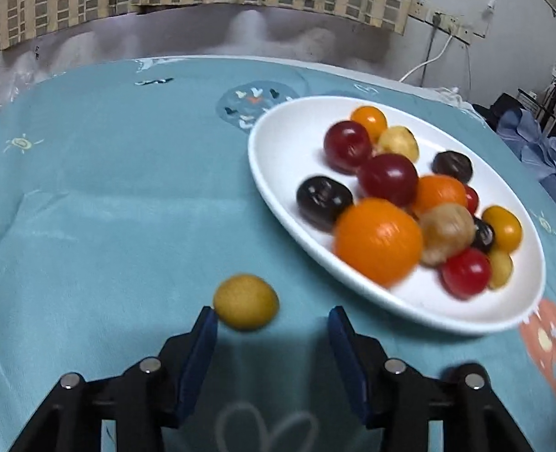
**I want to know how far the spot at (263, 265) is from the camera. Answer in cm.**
~15 centimeters.

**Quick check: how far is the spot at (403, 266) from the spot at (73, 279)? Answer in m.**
~0.17 meters.

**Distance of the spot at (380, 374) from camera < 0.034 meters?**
No.

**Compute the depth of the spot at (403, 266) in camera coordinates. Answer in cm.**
~12 centimeters.

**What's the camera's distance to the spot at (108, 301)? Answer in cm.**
~12 centimeters.

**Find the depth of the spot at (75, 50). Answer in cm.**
~65 centimeters.

